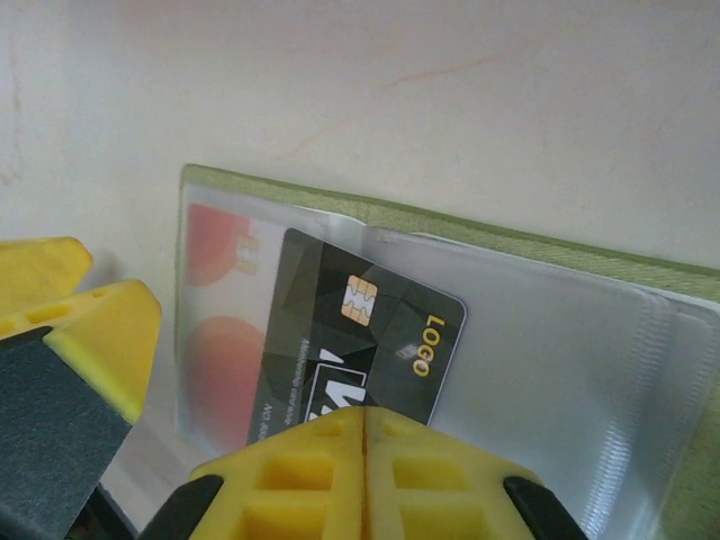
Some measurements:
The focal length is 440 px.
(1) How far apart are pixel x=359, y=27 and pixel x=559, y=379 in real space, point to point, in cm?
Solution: 10.0 cm
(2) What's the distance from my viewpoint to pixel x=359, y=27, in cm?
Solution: 11.5 cm
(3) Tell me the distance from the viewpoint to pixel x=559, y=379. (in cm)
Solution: 9.7 cm
